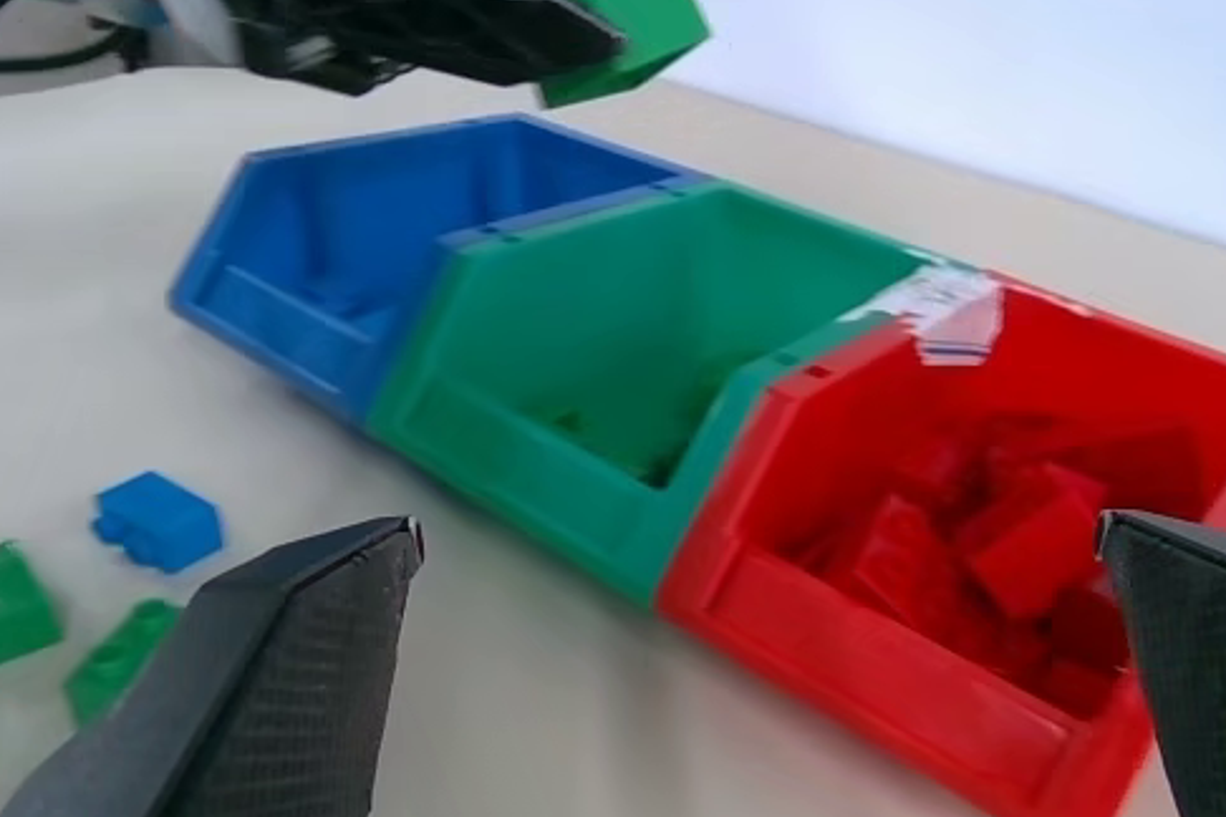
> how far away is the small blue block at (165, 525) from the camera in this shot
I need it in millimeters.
281
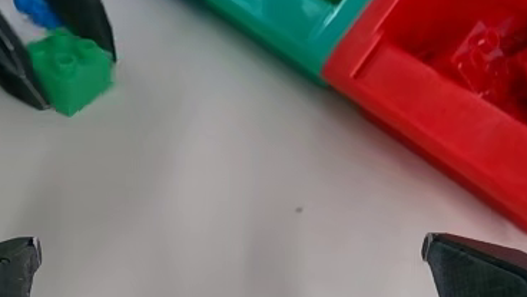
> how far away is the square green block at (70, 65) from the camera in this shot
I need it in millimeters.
241
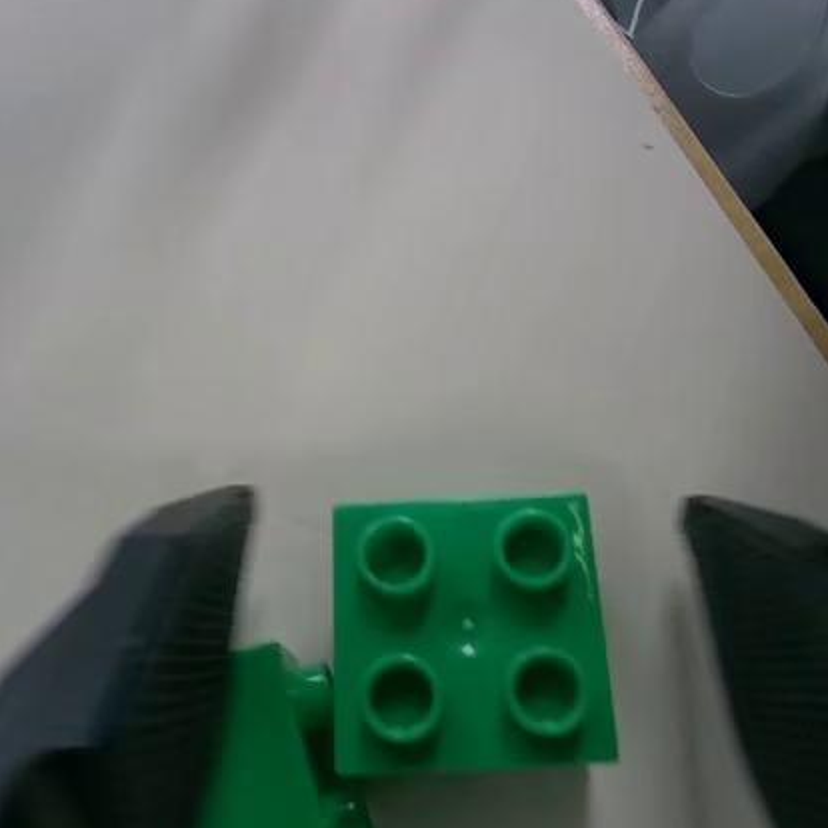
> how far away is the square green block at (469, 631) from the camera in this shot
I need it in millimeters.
88
